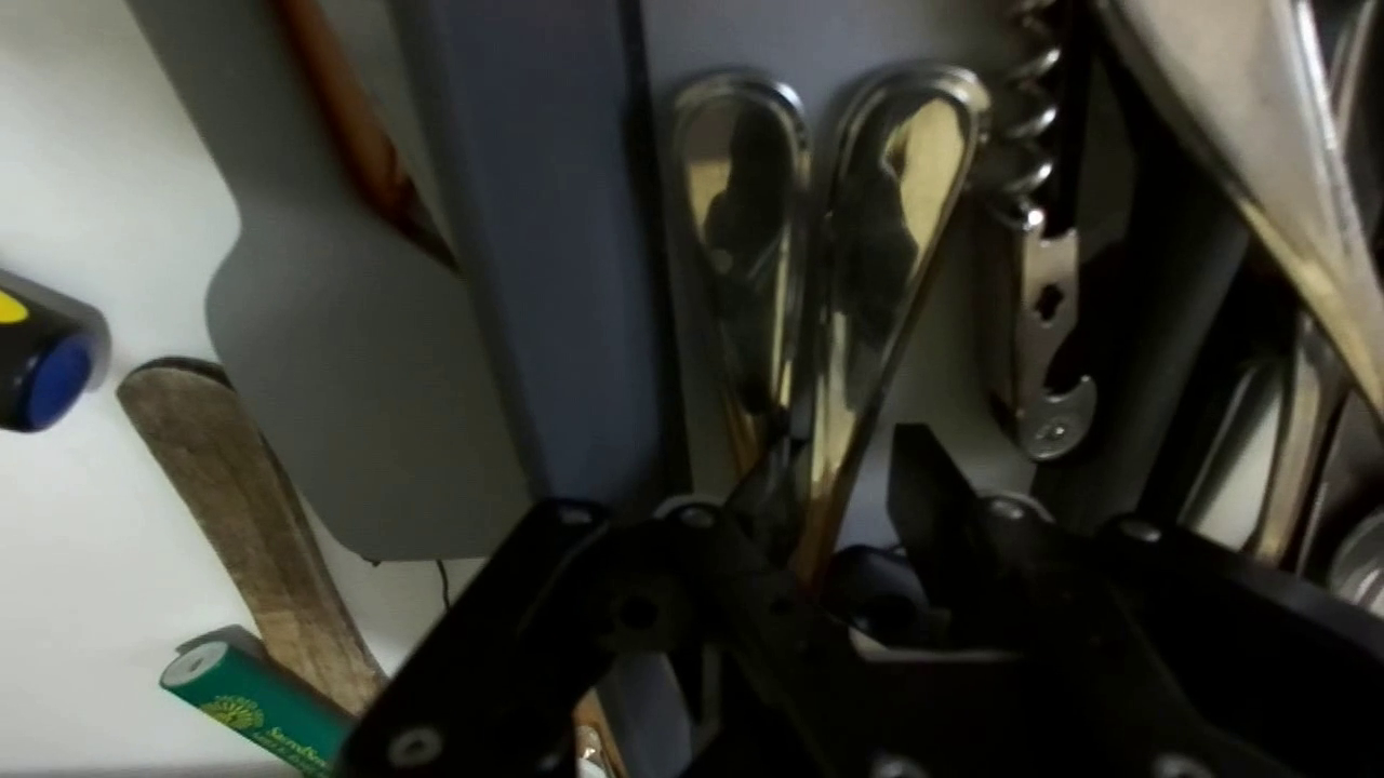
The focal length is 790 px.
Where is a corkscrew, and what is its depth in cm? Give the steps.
Pixel: (1025, 239)
Endpoints: (979, 235), (1073, 226)
Size in pixels = √((1073 − 979)² + (235 − 226)²) = 94 px
Real size ≈ 1.5 cm
Distance = focal length × real size / size in pixels = 790 × 1.5 / 94 = 12.6 cm
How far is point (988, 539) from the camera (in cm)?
11.7
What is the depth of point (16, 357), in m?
0.142
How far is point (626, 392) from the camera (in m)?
0.141
